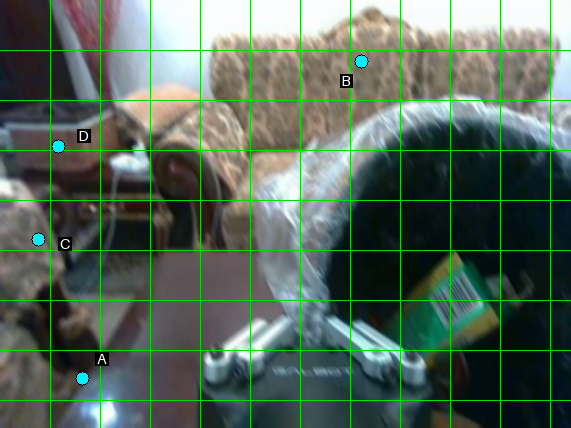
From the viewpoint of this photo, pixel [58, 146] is 60.2 in away.
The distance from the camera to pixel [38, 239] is 38.8 in.
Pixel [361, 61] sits 69.8 in from the camera.
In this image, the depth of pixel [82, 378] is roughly 45.2 in.
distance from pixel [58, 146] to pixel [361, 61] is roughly 68.6 in
